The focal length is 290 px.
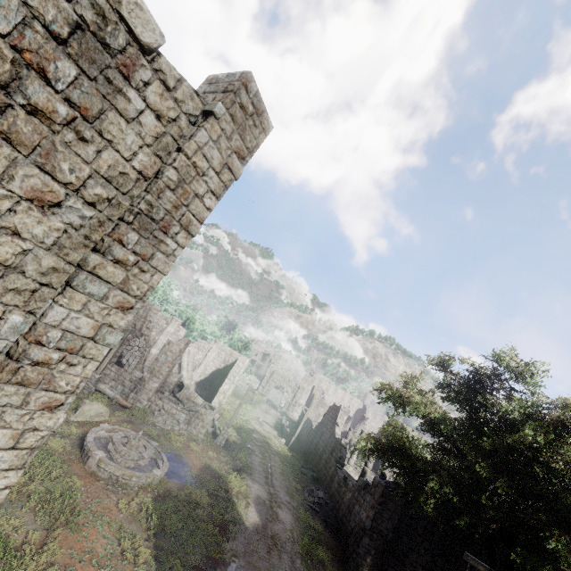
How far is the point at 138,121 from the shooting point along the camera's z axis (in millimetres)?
4770

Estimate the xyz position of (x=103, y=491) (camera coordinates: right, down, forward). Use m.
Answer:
(-7.12, 8.02, 11.14)

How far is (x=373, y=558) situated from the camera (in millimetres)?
15125

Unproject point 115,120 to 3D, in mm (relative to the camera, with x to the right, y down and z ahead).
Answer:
(-2686, -2601, 4512)

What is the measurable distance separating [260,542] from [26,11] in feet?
59.9

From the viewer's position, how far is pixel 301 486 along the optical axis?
22.9 m

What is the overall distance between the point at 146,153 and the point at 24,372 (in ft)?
13.3

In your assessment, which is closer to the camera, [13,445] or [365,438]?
[13,445]

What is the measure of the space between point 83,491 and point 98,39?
45.6 ft

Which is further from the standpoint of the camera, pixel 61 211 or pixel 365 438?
pixel 365 438

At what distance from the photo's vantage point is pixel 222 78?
609 centimetres

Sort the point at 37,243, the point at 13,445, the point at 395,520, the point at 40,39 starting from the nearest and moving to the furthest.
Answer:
the point at 40,39, the point at 37,243, the point at 13,445, the point at 395,520

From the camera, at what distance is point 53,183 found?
4.16 meters

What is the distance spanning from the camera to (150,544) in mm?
9969

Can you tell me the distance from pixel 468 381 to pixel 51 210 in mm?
17963

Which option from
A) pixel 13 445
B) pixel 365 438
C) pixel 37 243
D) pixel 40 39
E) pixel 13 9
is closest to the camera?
pixel 13 9

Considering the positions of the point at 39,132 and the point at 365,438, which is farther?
the point at 365,438

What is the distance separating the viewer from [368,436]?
14.1 meters

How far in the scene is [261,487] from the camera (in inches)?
729

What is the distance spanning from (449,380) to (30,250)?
1928cm

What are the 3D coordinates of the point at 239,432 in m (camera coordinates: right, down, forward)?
(-4.42, 14.11, 27.45)

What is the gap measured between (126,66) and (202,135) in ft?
4.75

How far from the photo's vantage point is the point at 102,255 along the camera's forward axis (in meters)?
4.77
